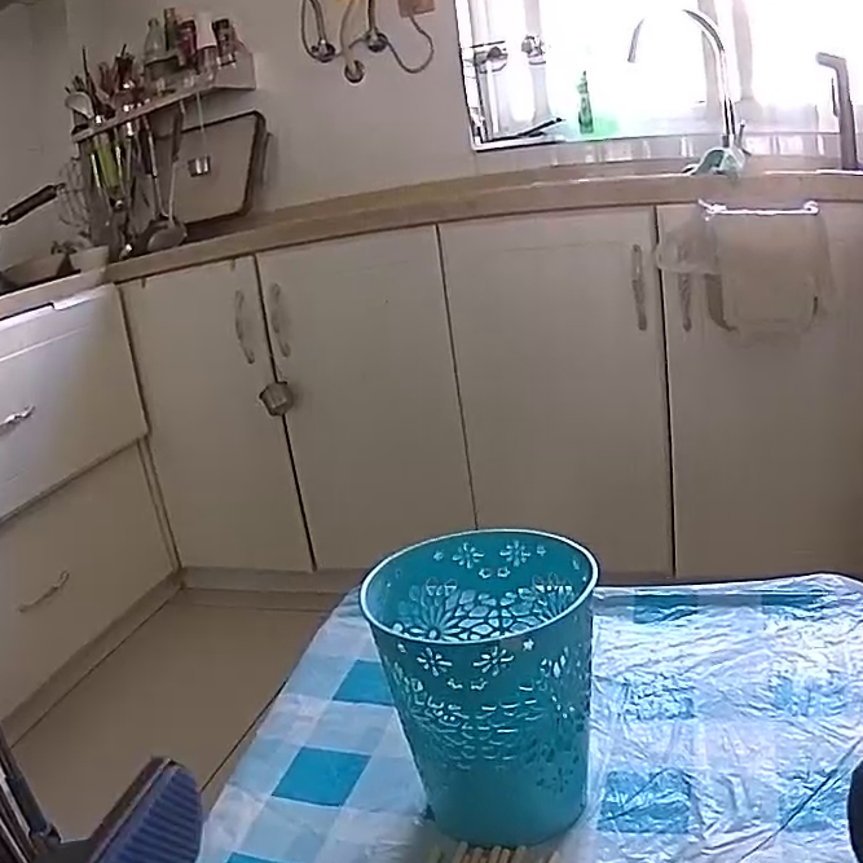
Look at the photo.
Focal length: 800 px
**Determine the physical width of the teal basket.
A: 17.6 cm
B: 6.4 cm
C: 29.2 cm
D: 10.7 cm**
D

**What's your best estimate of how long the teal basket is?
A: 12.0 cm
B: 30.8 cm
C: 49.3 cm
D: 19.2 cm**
D

